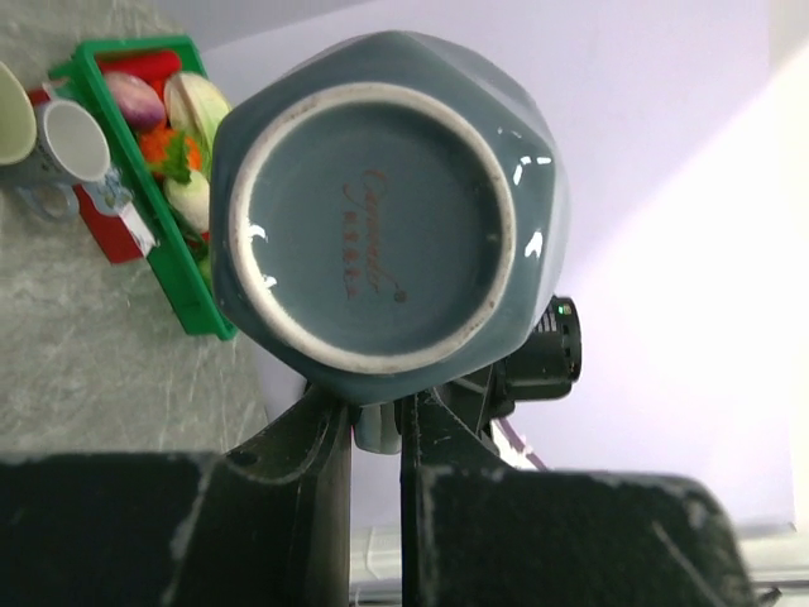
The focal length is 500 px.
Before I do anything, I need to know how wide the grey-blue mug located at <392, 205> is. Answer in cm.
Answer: 6.8
